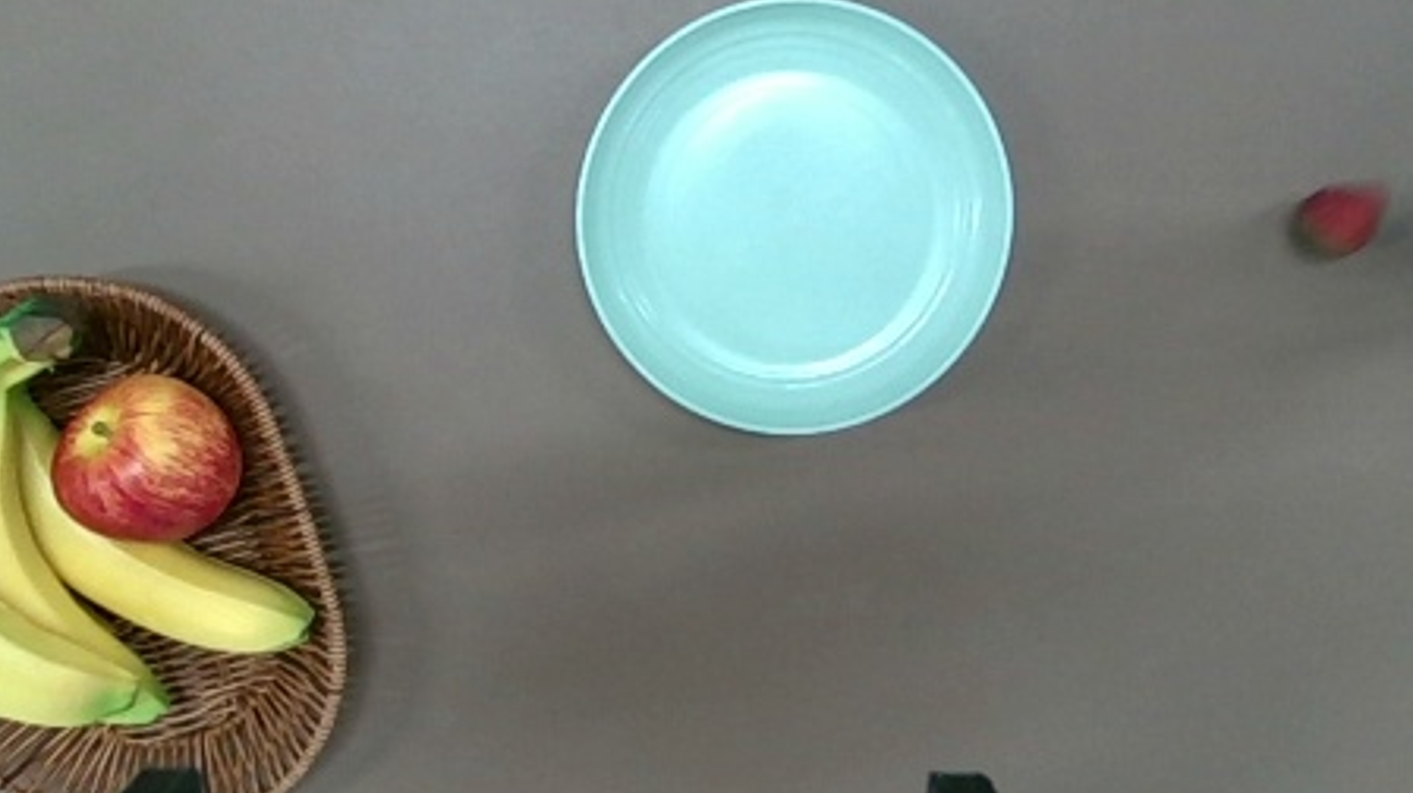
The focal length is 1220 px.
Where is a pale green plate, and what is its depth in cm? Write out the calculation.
Location: (794, 215)
Edges: (574, 217), (1014, 217)
Span in the image = 1014 − 574 = 440 px
Real span ≈ 19.8 cm
Depth = focal length × real span ÷ span in the image = 1220 × 19.8 ÷ 440 = 54.9 cm
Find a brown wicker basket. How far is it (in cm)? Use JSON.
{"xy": [275, 668], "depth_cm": 58.8}
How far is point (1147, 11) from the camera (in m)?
0.56
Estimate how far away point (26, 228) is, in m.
0.57
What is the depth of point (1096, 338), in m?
0.58
